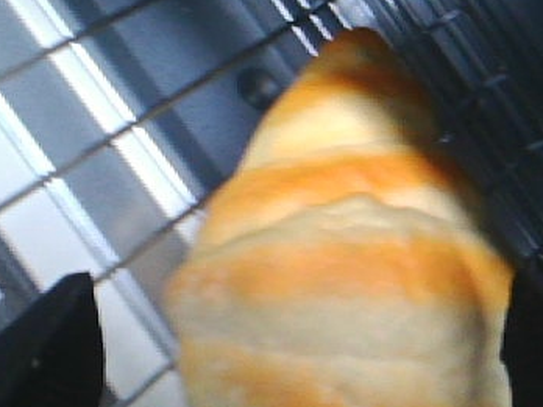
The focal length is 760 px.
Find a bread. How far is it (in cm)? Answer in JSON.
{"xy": [339, 293], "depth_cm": 13.5}
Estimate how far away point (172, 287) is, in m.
0.15
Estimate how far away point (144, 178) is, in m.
0.21
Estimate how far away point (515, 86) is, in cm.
30.6
